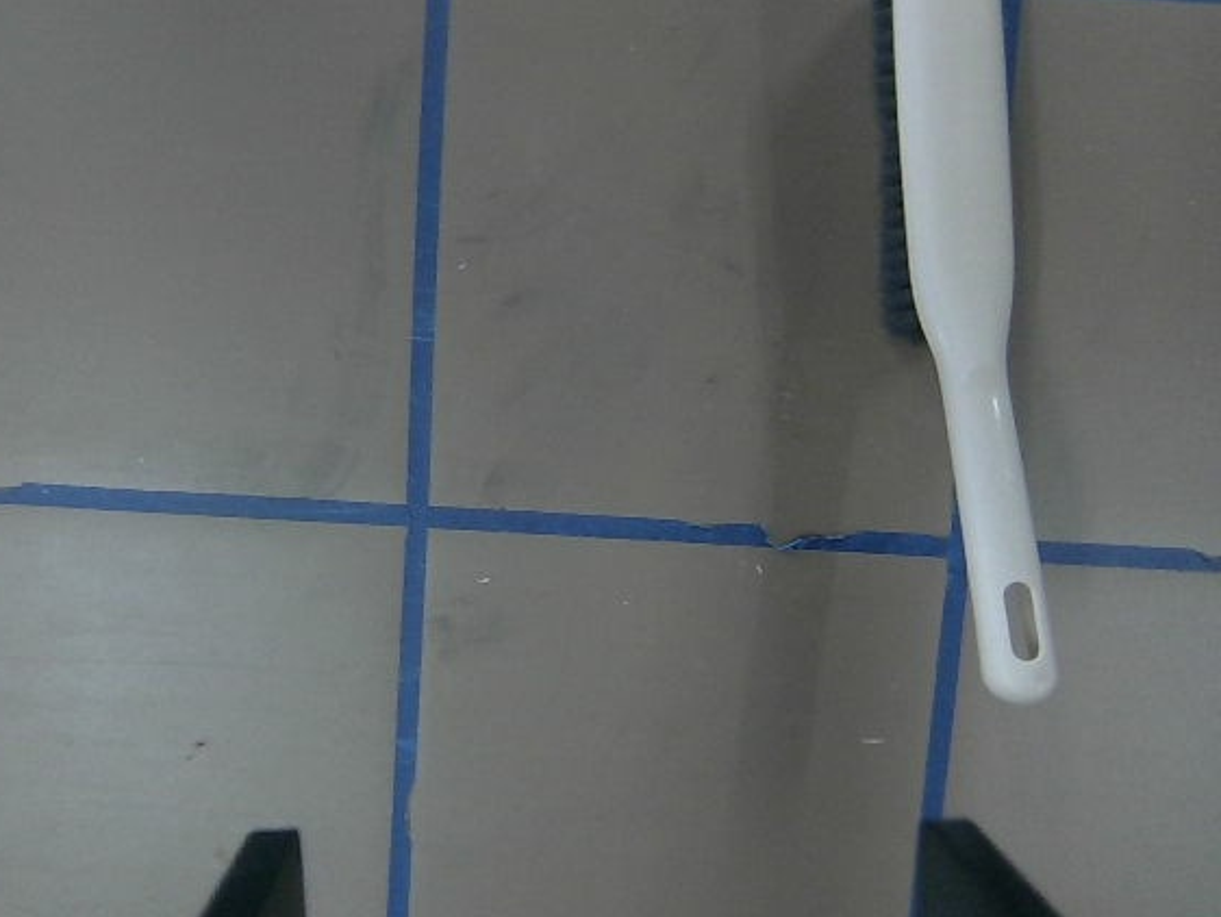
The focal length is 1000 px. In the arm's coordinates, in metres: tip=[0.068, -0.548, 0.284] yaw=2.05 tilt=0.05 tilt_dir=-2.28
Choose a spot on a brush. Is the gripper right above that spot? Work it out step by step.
Brush: at (961, 287)
Going straight down, the gripper lands at: (572, 584)
Offset right in the picture ≈ 0.145 m
Offset up in the picture ≈ 0.119 m
Picture right, in the arm's axes = (cos(yaw), sin(yaw)) = (cos(2.05), sin(2.05)) = (-0.461, 0.887)
Picture up, in the arm's axes = (-sin(yaw), cos(yaw)) = (-0.887, -0.461)
Move = offset right · picture right + offset up · picture up = 0.145 · (-0.461, 0.887) + 0.119 · (-0.887, -0.461) = (-0.172, 0.074) m
Target = tip + move = (0.068, -0.548) + (-0.172, 0.074) = (-0.104, -0.474) m
Length of the move = √((-0.172)² + 0.074²) = 0.187 m
Lined up (within 0.02 m)? 0.187 ≥ 0.02, so no
